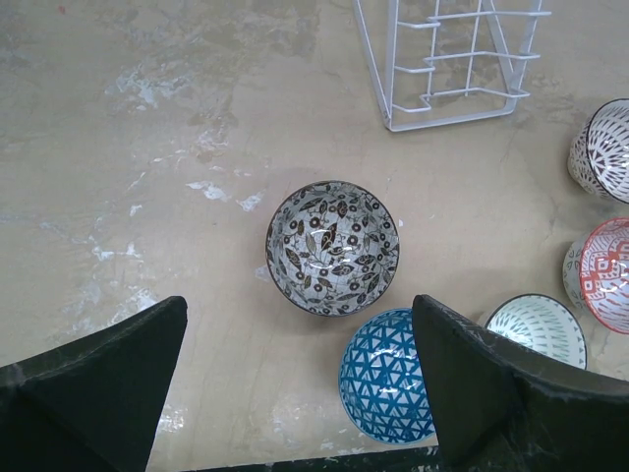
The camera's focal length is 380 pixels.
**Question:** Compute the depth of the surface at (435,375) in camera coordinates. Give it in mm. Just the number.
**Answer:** 117

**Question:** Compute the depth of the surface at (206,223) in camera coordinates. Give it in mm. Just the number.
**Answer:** 367

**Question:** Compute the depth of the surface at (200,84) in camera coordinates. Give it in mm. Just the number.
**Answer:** 378

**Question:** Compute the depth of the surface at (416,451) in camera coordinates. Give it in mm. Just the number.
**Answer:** 388

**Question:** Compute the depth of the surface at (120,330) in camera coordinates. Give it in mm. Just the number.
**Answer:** 107

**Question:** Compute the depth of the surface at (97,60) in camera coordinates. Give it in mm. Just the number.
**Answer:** 361

